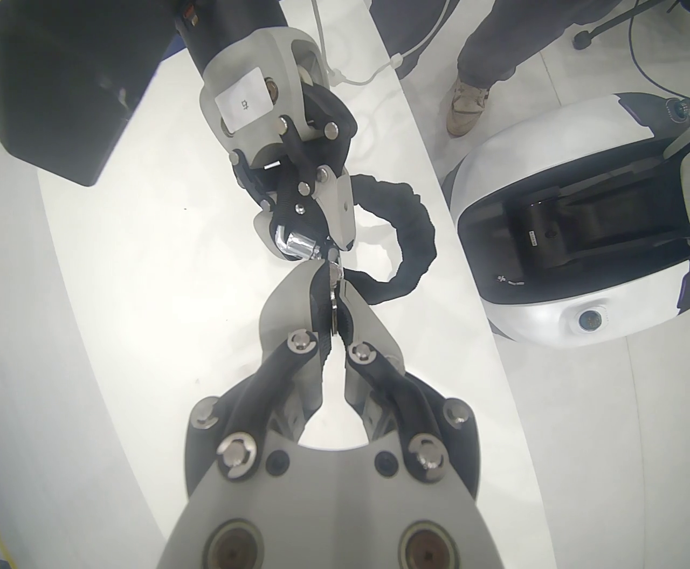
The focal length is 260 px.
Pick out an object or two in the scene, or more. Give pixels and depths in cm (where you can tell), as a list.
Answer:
- cylinder [294, 244]: 16.3 cm
- key [335, 281]

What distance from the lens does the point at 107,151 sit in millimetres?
82

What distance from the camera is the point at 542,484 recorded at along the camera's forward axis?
93.6 cm

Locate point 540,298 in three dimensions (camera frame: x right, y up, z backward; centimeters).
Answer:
(51.1, -3.5, -62.3)

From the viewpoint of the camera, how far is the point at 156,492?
0.40 m

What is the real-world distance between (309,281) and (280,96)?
93 mm

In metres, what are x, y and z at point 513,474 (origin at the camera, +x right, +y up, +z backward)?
(0.243, -0.259, -0.330)

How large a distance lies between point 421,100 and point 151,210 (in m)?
1.01

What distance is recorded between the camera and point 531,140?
582 millimetres

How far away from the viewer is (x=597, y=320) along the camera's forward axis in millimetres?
566

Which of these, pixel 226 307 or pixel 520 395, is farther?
pixel 520 395

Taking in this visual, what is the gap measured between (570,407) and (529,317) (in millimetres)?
624

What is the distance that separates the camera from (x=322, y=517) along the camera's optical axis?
0.05 meters

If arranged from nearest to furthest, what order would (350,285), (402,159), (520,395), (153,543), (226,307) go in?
(350,285) → (402,159) → (226,307) → (153,543) → (520,395)

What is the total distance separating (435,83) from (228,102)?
1.11 m

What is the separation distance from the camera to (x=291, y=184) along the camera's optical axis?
15.5cm

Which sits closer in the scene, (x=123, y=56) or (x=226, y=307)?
(x=123, y=56)

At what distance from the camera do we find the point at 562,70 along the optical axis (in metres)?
0.86
